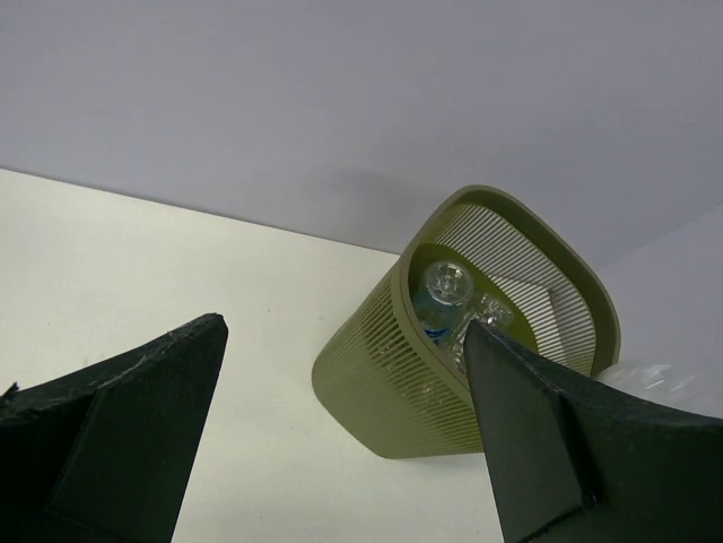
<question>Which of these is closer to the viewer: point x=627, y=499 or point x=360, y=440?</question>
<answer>Point x=627, y=499</answer>
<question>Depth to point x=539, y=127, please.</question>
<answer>21.9 inches</answer>
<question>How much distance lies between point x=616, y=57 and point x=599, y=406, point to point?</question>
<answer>20.8 inches</answer>
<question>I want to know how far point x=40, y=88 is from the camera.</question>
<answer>19.1 inches</answer>
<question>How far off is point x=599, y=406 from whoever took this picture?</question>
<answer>2.9 inches</answer>
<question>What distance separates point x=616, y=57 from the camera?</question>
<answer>18.6 inches</answer>
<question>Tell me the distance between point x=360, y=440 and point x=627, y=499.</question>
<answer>23.3 inches</answer>
